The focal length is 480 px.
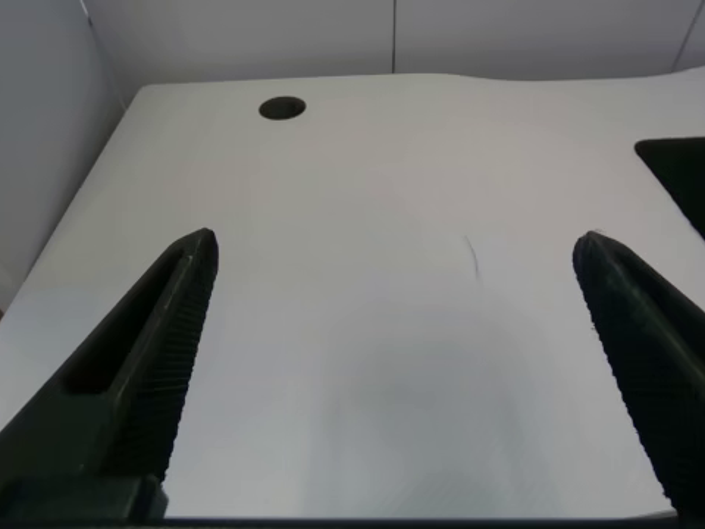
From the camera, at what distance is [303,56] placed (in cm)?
65.9

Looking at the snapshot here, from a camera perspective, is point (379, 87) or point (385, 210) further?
point (379, 87)

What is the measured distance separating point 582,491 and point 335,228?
10.87 inches

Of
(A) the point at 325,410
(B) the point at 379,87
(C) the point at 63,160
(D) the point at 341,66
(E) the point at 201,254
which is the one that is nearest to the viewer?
(E) the point at 201,254

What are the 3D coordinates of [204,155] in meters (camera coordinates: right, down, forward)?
(-0.164, -0.122, 0.528)

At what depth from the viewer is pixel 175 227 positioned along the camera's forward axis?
0.444 metres

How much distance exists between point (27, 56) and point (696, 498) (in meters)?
0.573

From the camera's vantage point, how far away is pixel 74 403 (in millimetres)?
72

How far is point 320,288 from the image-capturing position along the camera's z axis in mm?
386

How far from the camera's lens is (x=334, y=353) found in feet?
1.127

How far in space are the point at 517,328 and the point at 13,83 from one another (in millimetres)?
483

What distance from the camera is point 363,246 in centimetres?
42.0

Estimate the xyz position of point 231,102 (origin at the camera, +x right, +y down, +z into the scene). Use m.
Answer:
(-0.156, -0.210, 0.612)

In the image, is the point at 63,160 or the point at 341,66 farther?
the point at 341,66

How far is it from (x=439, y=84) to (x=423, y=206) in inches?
10.21

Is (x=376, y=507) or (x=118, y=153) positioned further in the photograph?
(x=118, y=153)

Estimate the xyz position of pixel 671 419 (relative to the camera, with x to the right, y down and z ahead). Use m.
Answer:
(0.056, 0.027, 0.081)

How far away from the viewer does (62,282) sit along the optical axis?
15.75 inches

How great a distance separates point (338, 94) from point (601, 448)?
1.638ft

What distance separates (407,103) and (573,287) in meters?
0.328

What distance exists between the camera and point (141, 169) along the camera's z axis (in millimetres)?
513

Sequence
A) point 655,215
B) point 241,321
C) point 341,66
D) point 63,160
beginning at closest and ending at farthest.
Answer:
point 241,321 → point 655,215 → point 63,160 → point 341,66

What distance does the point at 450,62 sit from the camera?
0.670 m
